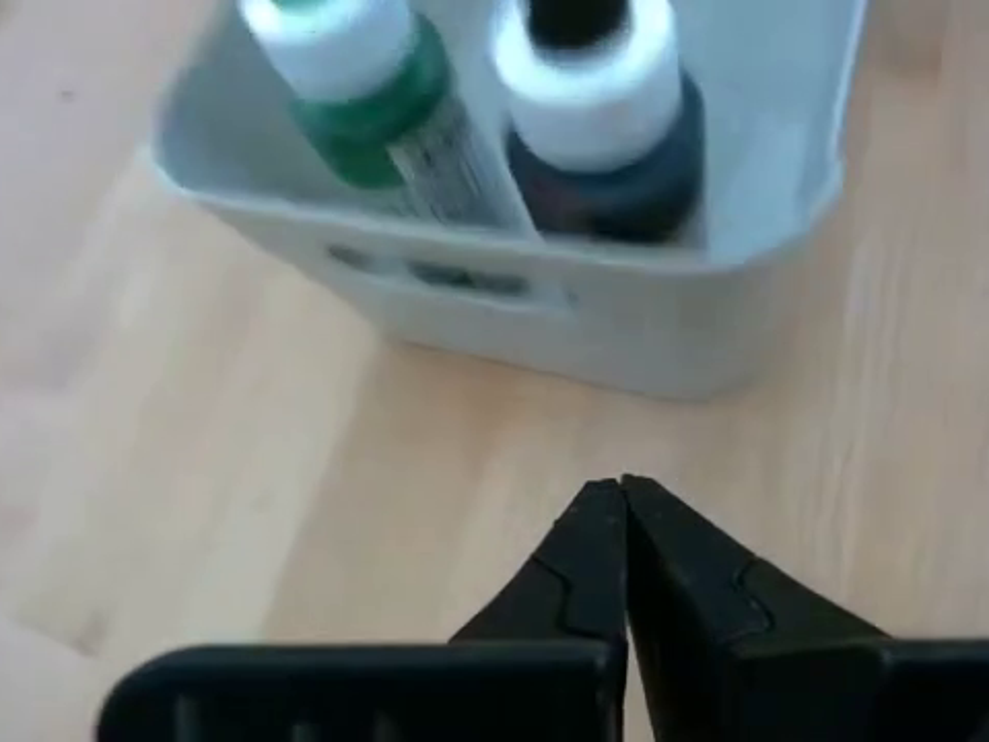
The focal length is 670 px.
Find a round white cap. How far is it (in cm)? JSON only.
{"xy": [336, 42], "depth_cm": 11.1}
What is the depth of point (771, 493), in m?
0.160
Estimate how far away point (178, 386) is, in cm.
21.4
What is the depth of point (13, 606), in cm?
19.8
